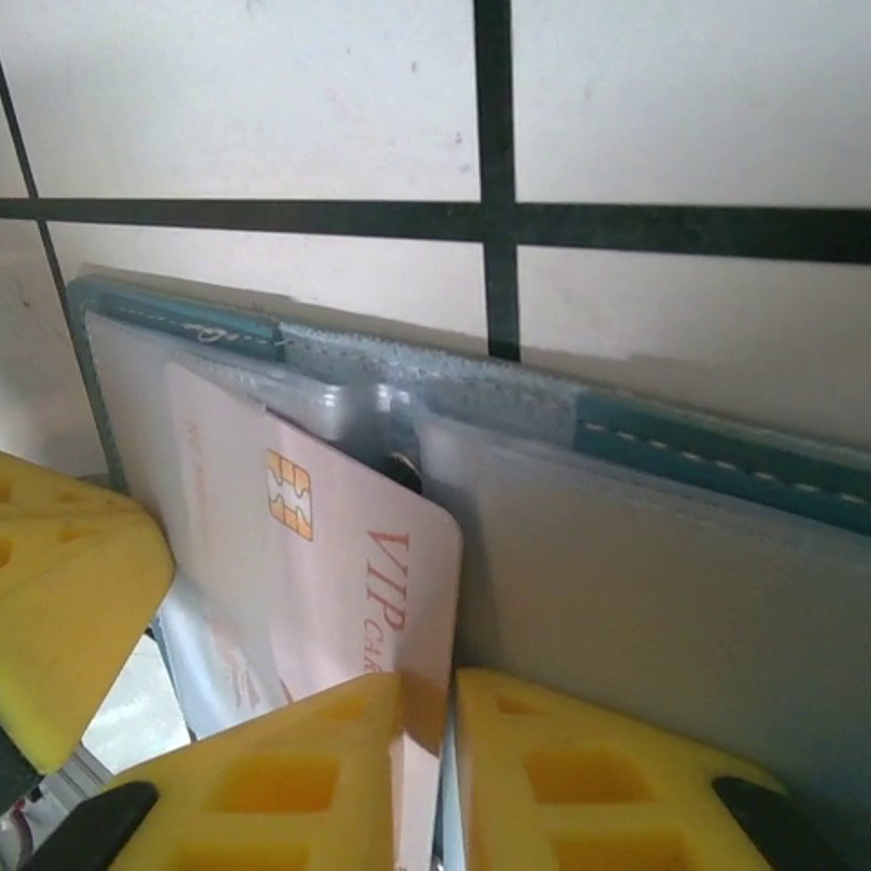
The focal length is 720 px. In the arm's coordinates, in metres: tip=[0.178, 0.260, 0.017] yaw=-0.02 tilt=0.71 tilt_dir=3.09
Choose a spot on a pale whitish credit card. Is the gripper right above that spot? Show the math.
Pale whitish credit card: pixel (325, 567)
Where the gripper would land: (430, 707)
Error right in the image ≈ -0.016 m
Error up in the image ≈ 0.015 m
Image right, in the arm's axes = (cos(yaw), sin(yaw)) = (cos(-0.02), sin(-0.02)) = (1.000, -0.020)
Image up, in the arm's axes = (-sin(yaw), cos(yaw)) = (0.020, 1.000)
Move = error right · image right + error up · image up = -0.016 · (1.000, -0.020) + 0.015 · (0.020, 1.000) = (-0.016, 0.015) m
New position = tip + move = (0.178, 0.260) + (-0.016, 0.015) = (0.162, 0.275) m
Distance to move = √((-0.016)² + 0.015²) = 0.022 m
Lined up (within 0.02 m)? 0.022 ≥ 0.02, so no
